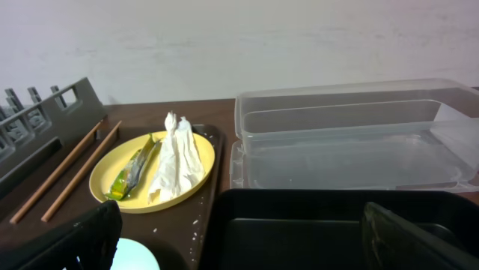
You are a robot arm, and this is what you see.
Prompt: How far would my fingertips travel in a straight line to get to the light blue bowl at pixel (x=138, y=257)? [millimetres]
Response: ~175 mm

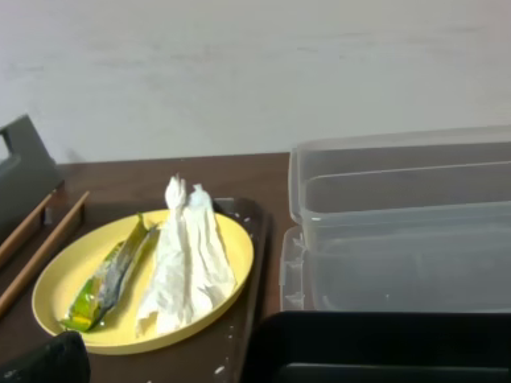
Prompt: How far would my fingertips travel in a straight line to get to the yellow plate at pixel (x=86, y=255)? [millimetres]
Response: ~364 mm

